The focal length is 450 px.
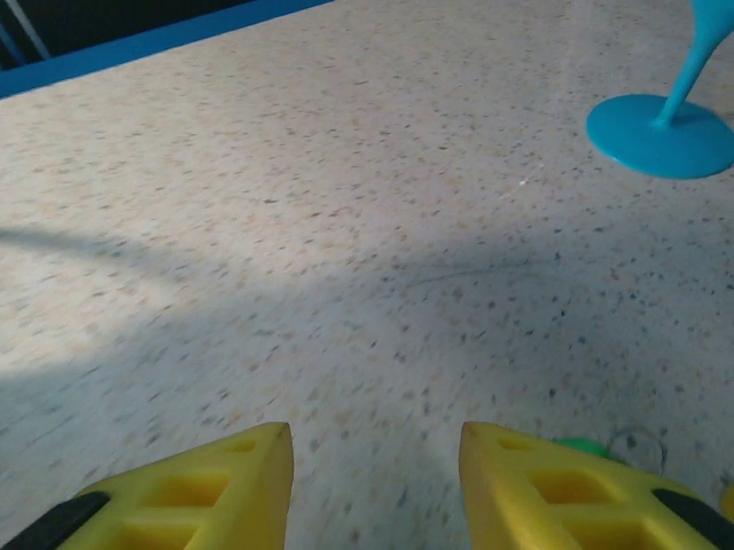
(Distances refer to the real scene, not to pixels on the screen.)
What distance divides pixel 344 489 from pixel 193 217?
0.494ft

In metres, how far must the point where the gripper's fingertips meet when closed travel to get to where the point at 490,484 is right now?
0.03

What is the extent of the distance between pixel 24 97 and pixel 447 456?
360 mm

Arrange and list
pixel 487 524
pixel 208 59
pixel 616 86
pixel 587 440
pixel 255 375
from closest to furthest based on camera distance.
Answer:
pixel 487 524 < pixel 587 440 < pixel 255 375 < pixel 616 86 < pixel 208 59

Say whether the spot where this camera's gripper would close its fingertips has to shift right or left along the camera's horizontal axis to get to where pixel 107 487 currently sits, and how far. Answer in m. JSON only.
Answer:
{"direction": "left", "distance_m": 0.040}

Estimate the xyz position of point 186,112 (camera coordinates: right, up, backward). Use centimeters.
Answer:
(-11.6, 10.6, -28.3)

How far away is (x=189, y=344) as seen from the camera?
0.584 ft

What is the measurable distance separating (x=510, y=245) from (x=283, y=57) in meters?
0.23

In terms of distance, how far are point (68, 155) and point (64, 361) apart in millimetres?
148

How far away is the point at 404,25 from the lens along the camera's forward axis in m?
0.34

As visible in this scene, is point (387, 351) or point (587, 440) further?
point (387, 351)

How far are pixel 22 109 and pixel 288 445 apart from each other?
1.092ft

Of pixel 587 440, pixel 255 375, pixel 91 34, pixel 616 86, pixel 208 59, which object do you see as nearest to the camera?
pixel 587 440

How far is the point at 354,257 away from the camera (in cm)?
20.1

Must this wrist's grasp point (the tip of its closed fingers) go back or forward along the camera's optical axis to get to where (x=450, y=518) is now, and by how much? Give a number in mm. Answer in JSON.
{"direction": "forward", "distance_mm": 42}

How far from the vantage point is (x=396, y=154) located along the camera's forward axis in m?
0.24

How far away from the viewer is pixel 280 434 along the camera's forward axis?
8.5cm

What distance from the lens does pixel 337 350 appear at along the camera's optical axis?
0.17 meters

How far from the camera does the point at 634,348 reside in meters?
0.17

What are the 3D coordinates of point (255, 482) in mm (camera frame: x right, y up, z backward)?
(-18, -31, -69)

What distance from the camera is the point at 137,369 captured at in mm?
172

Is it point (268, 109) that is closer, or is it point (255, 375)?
point (255, 375)

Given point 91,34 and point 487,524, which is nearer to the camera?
point 487,524

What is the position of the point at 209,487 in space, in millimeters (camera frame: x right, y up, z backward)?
(-25, -33, -71)

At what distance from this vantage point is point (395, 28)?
13.40 inches

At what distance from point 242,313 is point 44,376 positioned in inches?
3.10

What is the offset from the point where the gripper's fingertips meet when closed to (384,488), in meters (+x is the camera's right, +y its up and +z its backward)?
(0.004, -0.032, -0.048)
